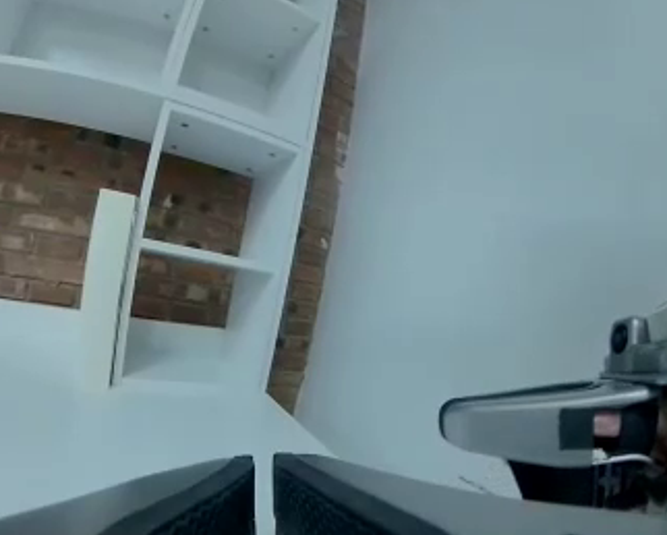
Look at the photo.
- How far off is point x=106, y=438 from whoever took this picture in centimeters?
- ~27.4 cm
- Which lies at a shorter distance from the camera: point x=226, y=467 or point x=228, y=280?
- Point x=226, y=467
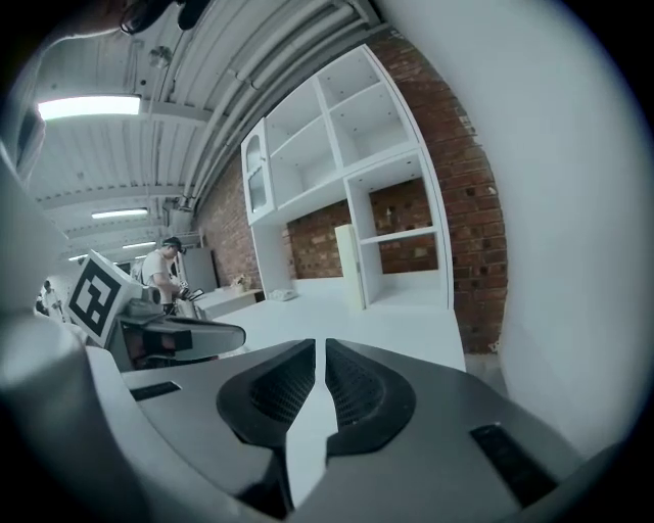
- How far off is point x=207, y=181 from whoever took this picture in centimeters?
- ~194.0 cm
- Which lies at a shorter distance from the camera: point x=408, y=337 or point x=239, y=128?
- Point x=408, y=337
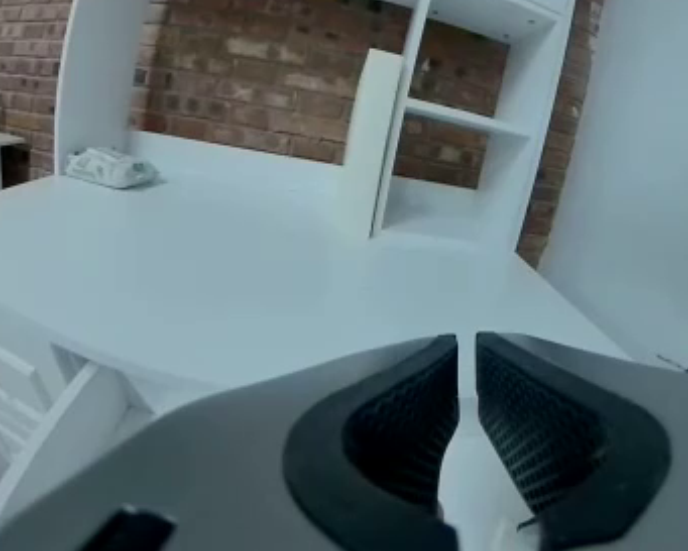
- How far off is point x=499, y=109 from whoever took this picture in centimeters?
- ~59.2 cm
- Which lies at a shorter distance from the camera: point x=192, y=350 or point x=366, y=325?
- Point x=192, y=350
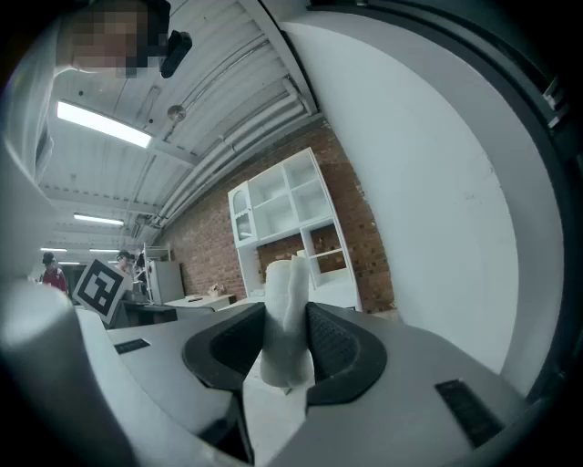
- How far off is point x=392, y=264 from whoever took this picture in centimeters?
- ~94.0 cm
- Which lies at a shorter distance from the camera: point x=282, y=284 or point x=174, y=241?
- Point x=282, y=284
